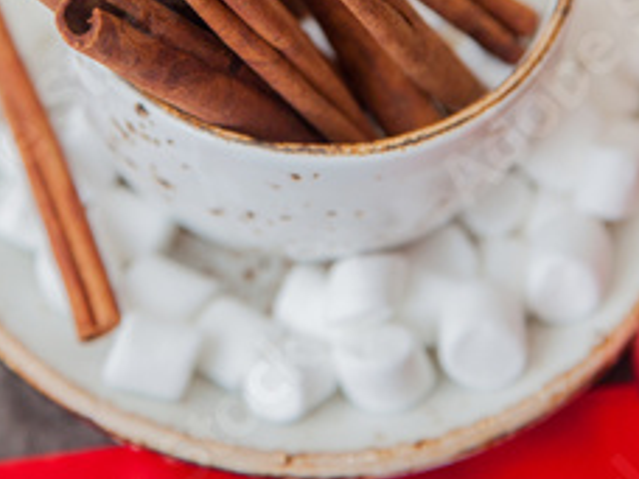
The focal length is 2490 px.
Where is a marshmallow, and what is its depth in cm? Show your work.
Position in the image: (567, 267)
Edge pixels: (553, 323), (584, 214)
Apparent size = √((584 - 553)² + (323 - 214)²) = 113 px
True size ≈ 2.1 cm
Distance from the camera = focal length · true size / apparent size = 2490 · 2.1 / 113 = 46.3 cm
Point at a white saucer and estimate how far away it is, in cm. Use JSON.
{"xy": [253, 278], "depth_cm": 47.1}
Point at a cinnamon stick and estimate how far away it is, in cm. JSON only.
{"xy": [35, 147], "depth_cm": 47.2}
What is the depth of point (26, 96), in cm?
47.6
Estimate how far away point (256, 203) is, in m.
0.434
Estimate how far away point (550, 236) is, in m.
0.464
